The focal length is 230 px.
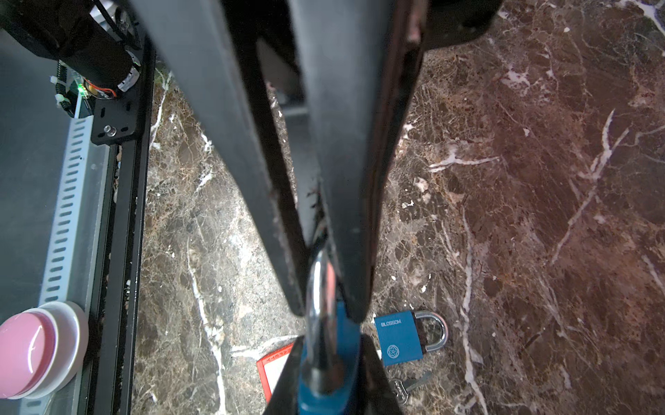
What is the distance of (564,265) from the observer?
0.701 ft

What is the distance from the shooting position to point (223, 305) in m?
0.249

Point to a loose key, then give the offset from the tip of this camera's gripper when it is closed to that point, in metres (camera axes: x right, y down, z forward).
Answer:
(412, 385), offset (0.075, 0.092, 0.113)

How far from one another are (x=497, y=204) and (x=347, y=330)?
23.5 cm

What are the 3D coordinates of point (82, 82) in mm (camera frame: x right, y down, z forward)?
(-364, -181, 345)

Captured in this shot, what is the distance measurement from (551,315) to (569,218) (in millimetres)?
88

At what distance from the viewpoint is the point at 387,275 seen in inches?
9.17

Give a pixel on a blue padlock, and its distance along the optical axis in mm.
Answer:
(326, 390), 61 mm

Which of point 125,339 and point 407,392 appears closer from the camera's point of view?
point 407,392

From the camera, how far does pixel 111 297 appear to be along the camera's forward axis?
10.62 inches

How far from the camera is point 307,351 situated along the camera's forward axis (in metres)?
0.062

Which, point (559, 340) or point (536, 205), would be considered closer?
point (559, 340)

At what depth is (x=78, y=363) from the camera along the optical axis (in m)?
0.244

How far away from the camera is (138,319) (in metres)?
0.259

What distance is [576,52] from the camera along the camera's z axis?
10.32 inches

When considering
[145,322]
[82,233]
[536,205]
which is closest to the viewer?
[536,205]

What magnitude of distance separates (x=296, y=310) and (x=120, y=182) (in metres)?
0.369

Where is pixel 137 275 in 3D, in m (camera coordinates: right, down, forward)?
(-0.223, 0.068, 0.272)

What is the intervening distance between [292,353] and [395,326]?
0.154m
